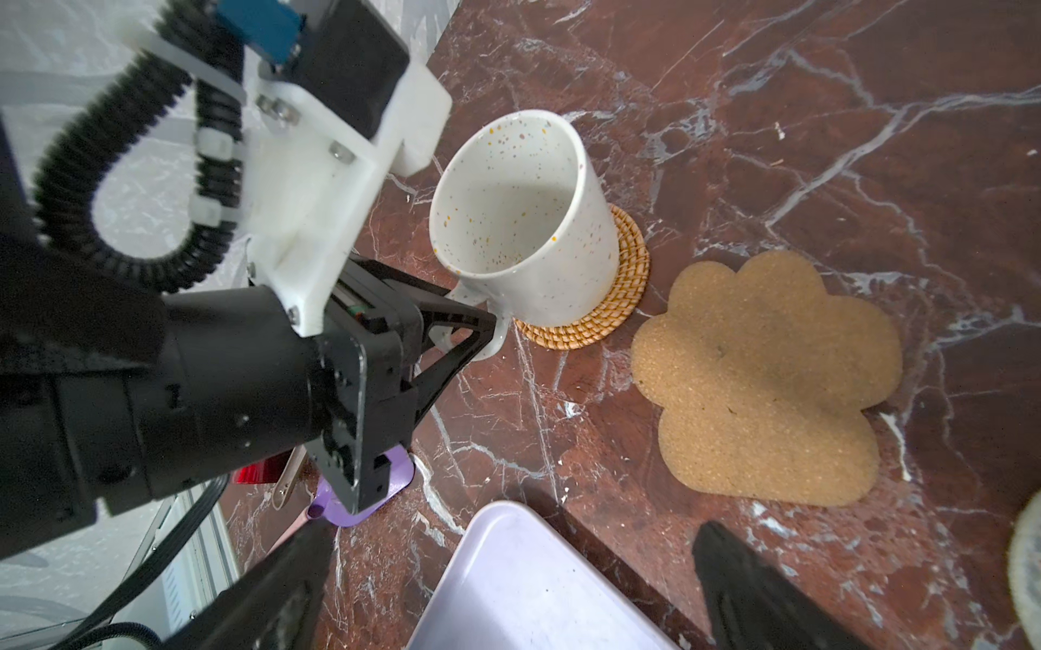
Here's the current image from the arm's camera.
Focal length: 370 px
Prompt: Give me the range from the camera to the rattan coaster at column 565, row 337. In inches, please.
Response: Roughly 9.9 inches from the viewpoint.

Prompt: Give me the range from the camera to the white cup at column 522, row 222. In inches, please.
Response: Roughly 10.0 inches from the viewpoint.

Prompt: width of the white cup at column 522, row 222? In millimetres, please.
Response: Approximately 87 millimetres.

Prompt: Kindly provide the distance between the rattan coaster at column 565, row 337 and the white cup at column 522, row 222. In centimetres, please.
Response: roughly 8.0 centimetres

